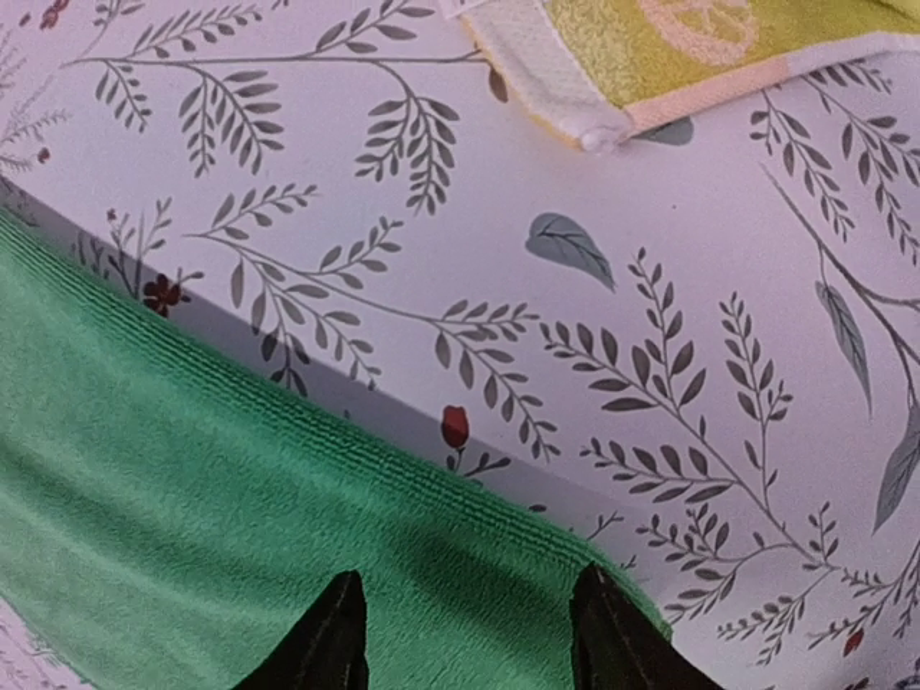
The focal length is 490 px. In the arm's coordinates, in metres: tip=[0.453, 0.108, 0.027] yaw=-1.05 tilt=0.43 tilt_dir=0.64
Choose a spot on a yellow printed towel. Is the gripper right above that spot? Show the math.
Yellow printed towel: at (605, 71)
Spot straight below the gripper: (471, 567)
Gap right in the picture ≈ 0.035 m
Gap up in the picture ≈ 0.116 m
Picture right, in the arm's axes = (cos(yaw), sin(yaw)) = (cos(-1.05), sin(-1.05)) = (0.498, -0.867)
Picture up, in the arm's axes = (-sin(yaw), cos(yaw)) = (0.867, 0.498)
Move = gap right × picture right + gap up × picture up = 0.035 × (0.498, -0.867) + 0.116 × (0.867, 0.498) = (0.118, 0.027) m
Target = tip + move = (0.453, 0.108) + (0.118, 0.027) = (0.571, 0.135) m
Distance to move = √(0.118² + 0.027²) = 0.121 m
Lined up (within 0.02 m)? 0.121 ≥ 0.02, so no
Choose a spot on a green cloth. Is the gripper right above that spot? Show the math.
Green cloth: at (183, 503)
Spot straight below the gripper: (471, 567)
Gap right in the picture ≈ -0.074 m
Gap up in the picture ≈ 0.012 m
Picture right, in the arm's axes = (cos(yaw), sin(yaw)) = (cos(-1.05), sin(-1.05)) = (0.498, -0.867)
Picture up, in the arm's axes = (-sin(yaw), cos(yaw)) = (0.867, 0.498)
Move = gap right × picture right + gap up × picture up = -0.074 × (0.498, -0.867) + 0.012 × (0.867, 0.498) = (-0.026, 0.070) m
Target = tip + move = (0.453, 0.108) + (-0.026, 0.070) = (0.427, 0.178) m
Distance to move = √((-0.026)² + 0.070²) = 0.075 m
Lined up (within 0.02 m)? 0.075 ≥ 0.02, so no
